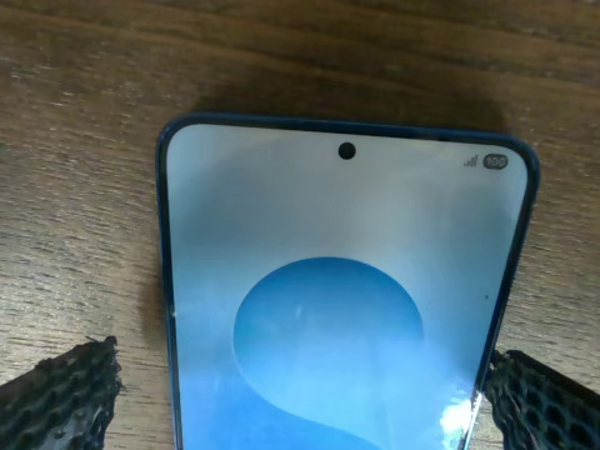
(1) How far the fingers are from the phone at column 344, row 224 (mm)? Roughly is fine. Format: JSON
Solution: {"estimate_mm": 36}
